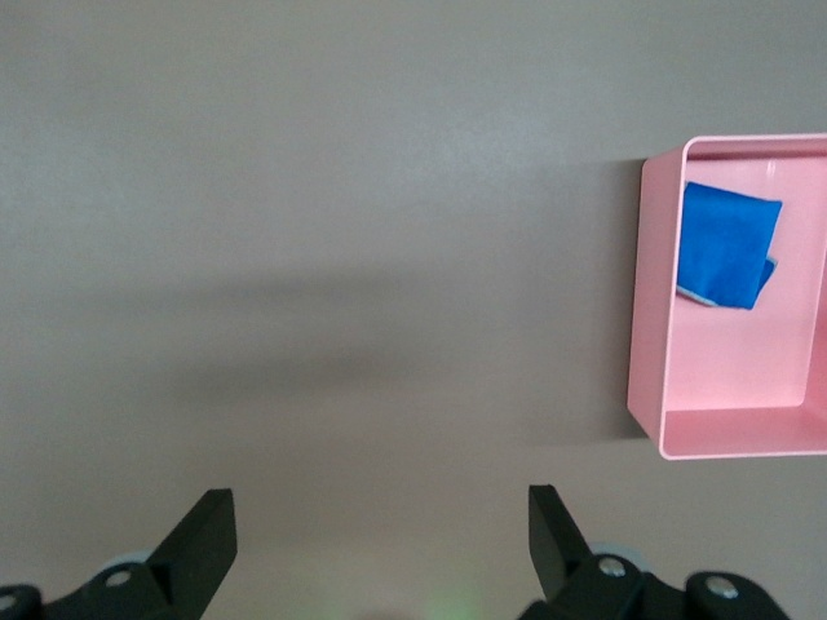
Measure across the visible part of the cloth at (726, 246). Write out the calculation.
Real span: about 12.5 cm
Opposite edges: (719, 304), (733, 192)
Span in the image = sqrt((733 - 719)^2 + (304 - 192)^2) = 113 px
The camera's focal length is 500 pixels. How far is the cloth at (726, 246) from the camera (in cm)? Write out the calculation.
Depth = focal length * real span / span in the image = 500 * 12.5 / 113 = 55.3 cm
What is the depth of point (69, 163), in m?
0.544
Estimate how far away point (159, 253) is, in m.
0.566
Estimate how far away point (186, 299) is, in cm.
57.8
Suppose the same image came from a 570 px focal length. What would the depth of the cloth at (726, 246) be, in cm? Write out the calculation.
Depth = focal length * real span / span in the image = 570 * 12.5 / 113 = 63.1 cm
